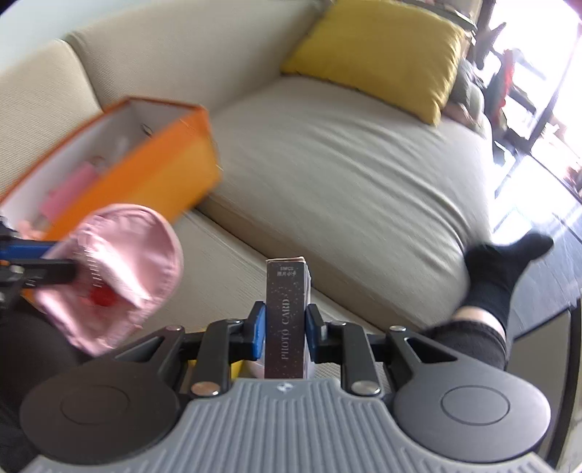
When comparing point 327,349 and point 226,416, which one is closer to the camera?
point 226,416

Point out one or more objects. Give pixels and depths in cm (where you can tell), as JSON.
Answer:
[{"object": "slim card box", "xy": [285, 320], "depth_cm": 11.6}, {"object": "orange box", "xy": [145, 167]}]

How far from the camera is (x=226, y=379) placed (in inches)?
2.42

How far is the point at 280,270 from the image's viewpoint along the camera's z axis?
12.3 centimetres

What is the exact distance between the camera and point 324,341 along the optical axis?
0.091 m

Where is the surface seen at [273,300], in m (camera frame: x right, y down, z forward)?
(-0.010, 0.022, 0.119)

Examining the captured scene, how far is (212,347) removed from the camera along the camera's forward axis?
0.075 m

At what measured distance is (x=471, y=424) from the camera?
4.1 cm

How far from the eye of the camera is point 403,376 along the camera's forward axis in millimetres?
66

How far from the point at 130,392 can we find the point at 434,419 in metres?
0.071

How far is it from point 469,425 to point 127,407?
0.077m

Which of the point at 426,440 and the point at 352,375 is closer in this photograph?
the point at 426,440

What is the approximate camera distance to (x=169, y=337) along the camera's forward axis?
0.256ft

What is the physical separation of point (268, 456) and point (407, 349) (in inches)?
2.06

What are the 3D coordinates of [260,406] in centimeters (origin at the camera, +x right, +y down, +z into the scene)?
(-0.8, 3.4, 5.2)

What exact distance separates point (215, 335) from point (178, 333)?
0.043 feet

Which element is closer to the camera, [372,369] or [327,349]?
[372,369]

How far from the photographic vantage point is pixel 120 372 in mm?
57
